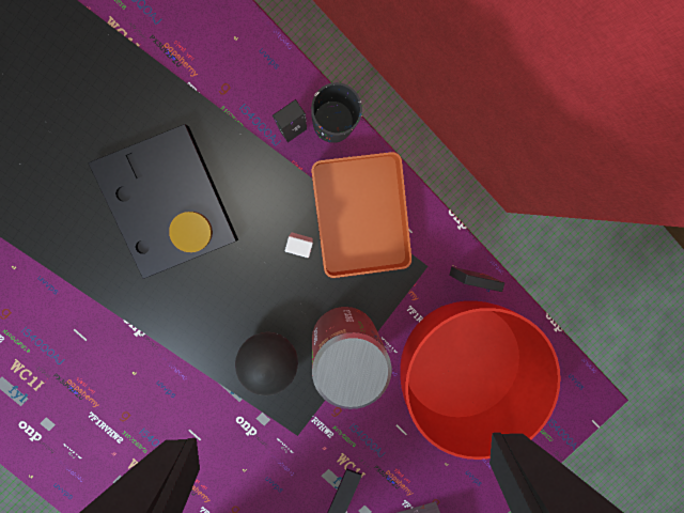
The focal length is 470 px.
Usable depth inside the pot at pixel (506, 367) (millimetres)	69
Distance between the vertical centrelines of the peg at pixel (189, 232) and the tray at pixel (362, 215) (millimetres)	181
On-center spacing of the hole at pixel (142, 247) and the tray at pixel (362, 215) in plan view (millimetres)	235
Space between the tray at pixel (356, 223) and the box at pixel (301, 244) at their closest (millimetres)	8
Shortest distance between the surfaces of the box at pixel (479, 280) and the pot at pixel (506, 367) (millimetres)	15
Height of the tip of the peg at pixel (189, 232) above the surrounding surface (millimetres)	10
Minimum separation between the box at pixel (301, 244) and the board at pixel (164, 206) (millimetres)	54
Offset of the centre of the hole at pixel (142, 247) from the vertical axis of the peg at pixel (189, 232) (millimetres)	55
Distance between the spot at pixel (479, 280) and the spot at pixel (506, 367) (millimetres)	136
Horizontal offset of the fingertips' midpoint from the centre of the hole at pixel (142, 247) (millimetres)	188
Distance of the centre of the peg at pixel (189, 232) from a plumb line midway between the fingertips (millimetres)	139
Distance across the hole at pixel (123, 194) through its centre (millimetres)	16
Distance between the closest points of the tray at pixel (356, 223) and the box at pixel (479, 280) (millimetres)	53
